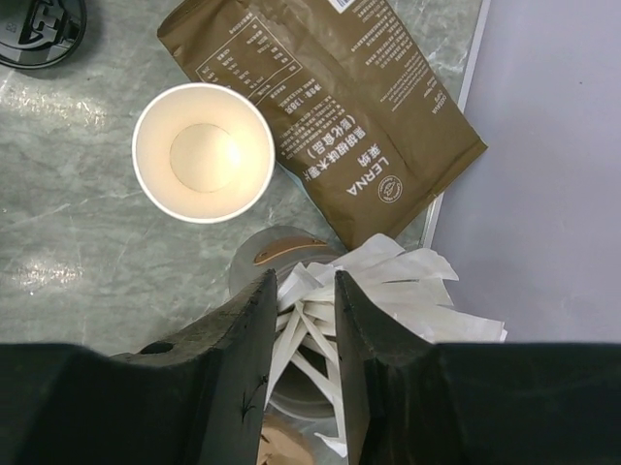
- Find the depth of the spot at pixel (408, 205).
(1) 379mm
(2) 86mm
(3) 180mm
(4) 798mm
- 1
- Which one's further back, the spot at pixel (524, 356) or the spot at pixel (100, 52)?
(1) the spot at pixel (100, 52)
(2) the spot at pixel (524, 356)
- 1
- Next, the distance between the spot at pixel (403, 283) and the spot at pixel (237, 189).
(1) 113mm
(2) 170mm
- 2
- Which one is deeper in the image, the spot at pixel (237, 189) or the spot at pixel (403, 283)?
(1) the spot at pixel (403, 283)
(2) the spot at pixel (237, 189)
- 2
